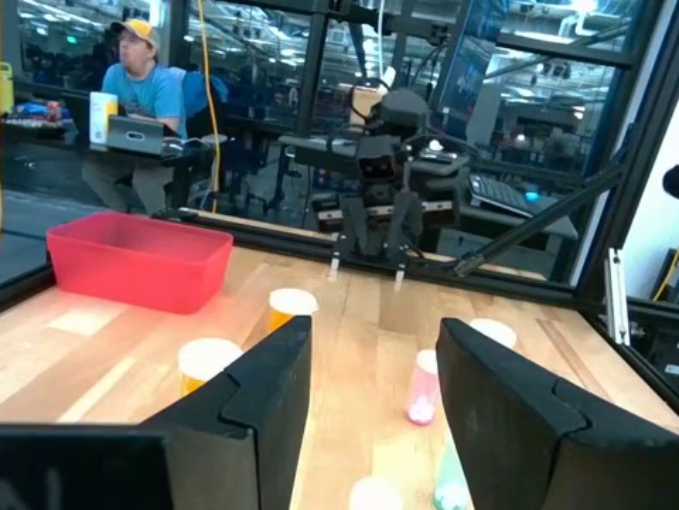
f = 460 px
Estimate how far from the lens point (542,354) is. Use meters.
Roughly 0.580 meters from the viewpoint.

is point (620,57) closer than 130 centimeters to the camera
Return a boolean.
False

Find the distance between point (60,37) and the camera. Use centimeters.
Roughly 301.9 centimeters.

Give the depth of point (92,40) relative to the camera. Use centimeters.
Point (92,40) sits about 302.9 centimeters away.

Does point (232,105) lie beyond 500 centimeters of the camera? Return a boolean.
False

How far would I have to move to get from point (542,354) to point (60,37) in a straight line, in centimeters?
I'd say 359.6 centimeters.

